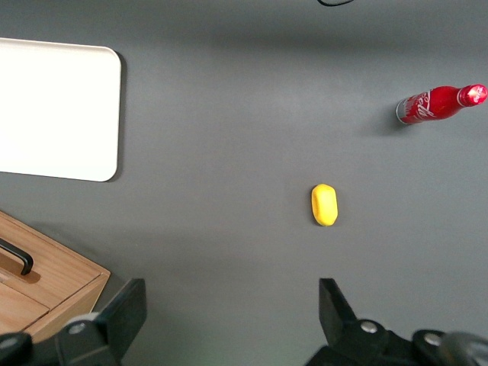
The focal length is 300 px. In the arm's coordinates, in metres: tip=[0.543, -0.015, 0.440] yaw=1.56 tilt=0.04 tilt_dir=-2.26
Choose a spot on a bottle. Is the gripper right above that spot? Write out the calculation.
Bottle: at (439, 103)
Where the gripper would land: (251, 187)
Offset right in the picture ≈ 0.292 m
Offset up in the picture ≈ 0.137 m
Picture right, in the arm's axes = (cos(yaw), sin(yaw)) = (cos(1.56), sin(1.56)) = (0.011, 1.000)
Picture up, in the arm's axes = (-sin(yaw), cos(yaw)) = (-1.000, 0.011)
Move = offset right × picture right + offset up × picture up = 0.292 × (0.011, 1.000) + 0.137 × (-1.000, 0.011) = (-0.134, 0.294) m
New position = tip + move = (0.543, -0.015) + (-0.134, 0.294) = (0.409, 0.279) m
Length of the move = √((-0.134)² + 0.294²) = 0.323 m
Lined up (within 0.02 m)? 0.323 ≥ 0.02, so no
